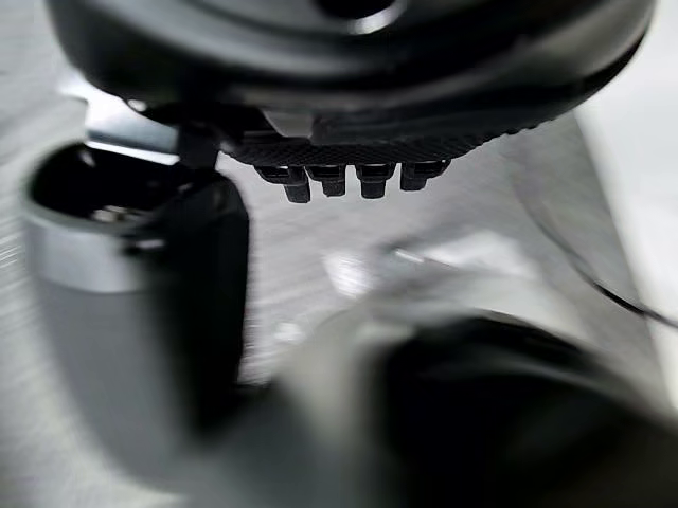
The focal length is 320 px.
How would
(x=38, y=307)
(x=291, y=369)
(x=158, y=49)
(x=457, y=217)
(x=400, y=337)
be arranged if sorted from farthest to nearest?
(x=457, y=217) → (x=400, y=337) → (x=291, y=369) → (x=38, y=307) → (x=158, y=49)

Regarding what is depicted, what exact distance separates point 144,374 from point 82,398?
1.8 cm

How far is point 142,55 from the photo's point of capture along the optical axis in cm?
3.9

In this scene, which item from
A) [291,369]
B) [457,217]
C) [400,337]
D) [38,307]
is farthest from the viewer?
[457,217]

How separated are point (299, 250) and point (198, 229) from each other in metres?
0.587

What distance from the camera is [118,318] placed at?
0.060m

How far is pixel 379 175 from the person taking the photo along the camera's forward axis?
119mm

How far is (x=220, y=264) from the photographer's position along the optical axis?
0.221ft

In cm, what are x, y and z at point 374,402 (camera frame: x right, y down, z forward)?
(0.7, 3.4, 7.5)

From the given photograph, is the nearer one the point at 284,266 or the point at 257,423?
the point at 257,423

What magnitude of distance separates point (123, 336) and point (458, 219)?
0.590 metres

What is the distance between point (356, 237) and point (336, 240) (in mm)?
41

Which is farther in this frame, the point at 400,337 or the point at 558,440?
the point at 400,337

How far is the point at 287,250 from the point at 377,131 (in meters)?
0.607

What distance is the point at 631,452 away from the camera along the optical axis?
2.53 inches

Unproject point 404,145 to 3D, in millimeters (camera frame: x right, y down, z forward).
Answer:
(13, -24, 69)

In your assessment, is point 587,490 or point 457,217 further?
point 457,217

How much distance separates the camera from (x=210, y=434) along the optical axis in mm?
76

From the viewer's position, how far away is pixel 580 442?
0.218ft

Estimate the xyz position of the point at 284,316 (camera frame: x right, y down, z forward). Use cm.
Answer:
(-12.3, 12.2, 65.8)

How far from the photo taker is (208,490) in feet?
0.226

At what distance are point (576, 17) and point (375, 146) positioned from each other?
39 millimetres

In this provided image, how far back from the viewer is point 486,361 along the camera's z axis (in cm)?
9.6
